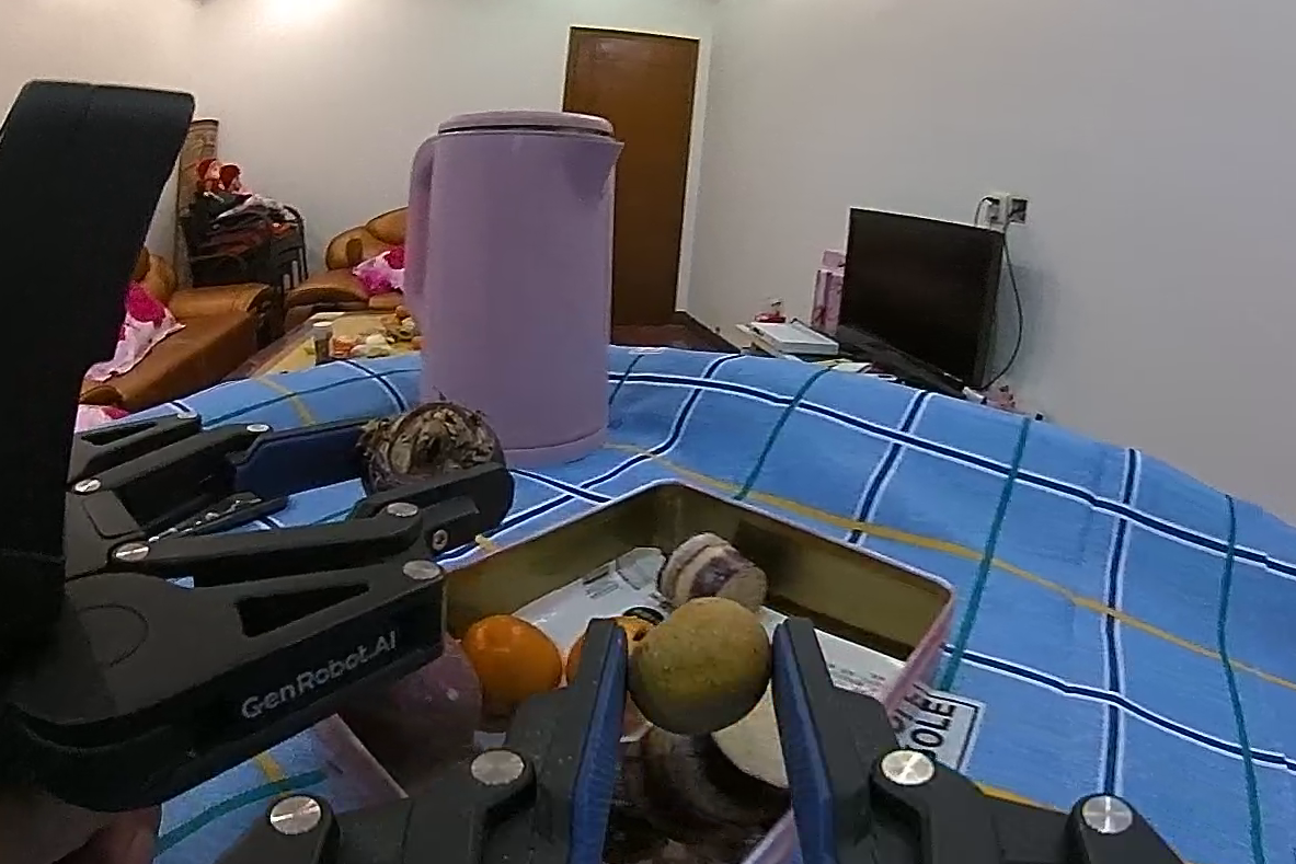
Question: Moving your eyes upward from the bottom of the picture, which do you hit first: the lilac kettle or the small round yellow-green fruit located at (700, 667)?
Answer: The small round yellow-green fruit.

Question: In a depth image where larger numbers mean farther from the camera, which would have the larger value, the small round yellow-green fruit located at (700, 667) or the lilac kettle?
Answer: The lilac kettle.

